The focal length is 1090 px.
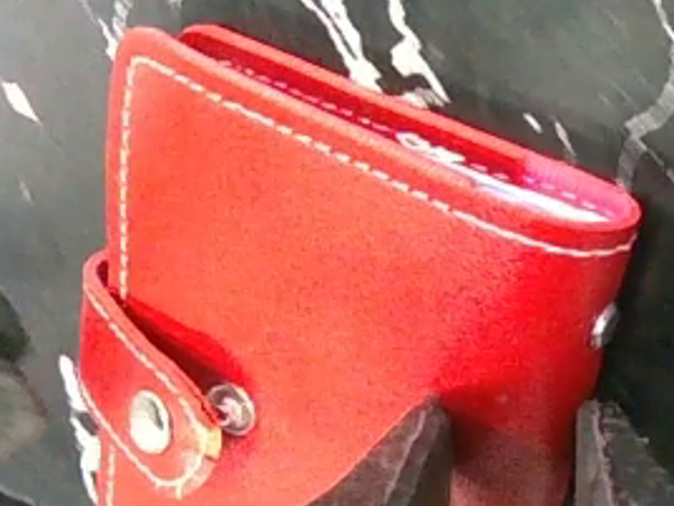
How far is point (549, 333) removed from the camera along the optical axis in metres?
0.135

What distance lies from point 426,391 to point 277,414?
2.7cm

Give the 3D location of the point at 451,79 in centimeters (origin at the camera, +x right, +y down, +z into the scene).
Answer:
(1.5, -2.3, 14.5)

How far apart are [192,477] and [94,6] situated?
7.4cm

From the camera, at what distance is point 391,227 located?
14.0cm

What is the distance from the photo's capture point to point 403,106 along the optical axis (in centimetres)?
14.8

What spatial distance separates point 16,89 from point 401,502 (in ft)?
0.404

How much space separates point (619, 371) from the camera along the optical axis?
145 mm

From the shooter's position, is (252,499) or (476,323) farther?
(252,499)

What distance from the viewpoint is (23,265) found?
223 mm

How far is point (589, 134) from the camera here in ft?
0.441

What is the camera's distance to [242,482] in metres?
0.174

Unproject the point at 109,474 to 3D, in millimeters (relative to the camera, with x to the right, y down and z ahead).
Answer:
(-37, 37, 192)

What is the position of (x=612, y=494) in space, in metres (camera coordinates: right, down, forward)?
(0.026, 0.023, 0.102)

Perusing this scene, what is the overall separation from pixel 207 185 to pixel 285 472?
4.5cm

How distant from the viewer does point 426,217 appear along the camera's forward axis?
137 millimetres

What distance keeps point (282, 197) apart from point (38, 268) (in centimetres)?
8.6

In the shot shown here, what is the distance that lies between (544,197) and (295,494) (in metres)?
0.063

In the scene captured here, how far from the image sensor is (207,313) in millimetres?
166
